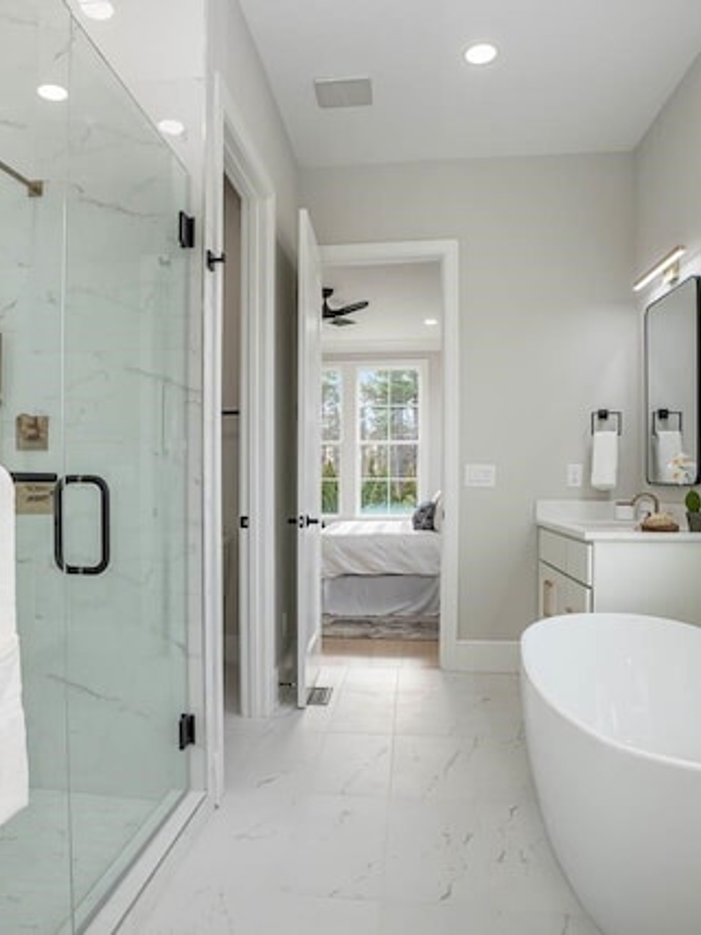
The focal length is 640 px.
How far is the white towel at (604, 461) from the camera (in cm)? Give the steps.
Endpoints: (606, 430), (603, 491)
Real span: about 30.6 cm
Apparent span = sqrt((606 - 603)^2 + (491 - 430)^2) = 61 px
Distance = focal length * real span / apparent span = 640 * 30.6 / 61 = 321.0 cm
